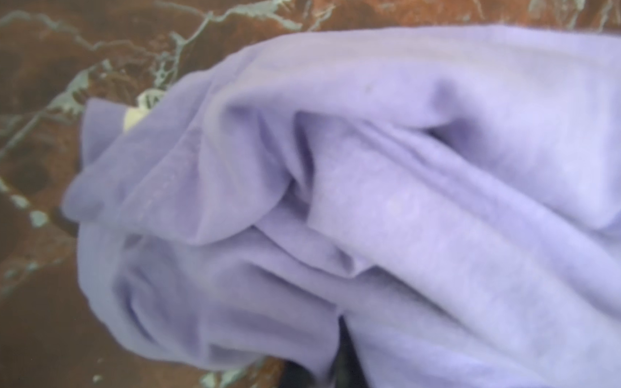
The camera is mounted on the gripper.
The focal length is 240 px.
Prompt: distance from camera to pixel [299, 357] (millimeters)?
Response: Looks like 72 millimeters.

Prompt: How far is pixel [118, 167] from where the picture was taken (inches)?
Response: Roughly 4 inches.

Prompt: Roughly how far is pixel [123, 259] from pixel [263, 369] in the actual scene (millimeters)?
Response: They're about 66 millimeters apart.

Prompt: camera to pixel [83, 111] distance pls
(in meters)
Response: 0.10 meters from the camera.

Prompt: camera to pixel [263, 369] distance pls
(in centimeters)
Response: Roughly 10 centimeters from the viewpoint.

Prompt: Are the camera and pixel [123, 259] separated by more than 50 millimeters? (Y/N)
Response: Y

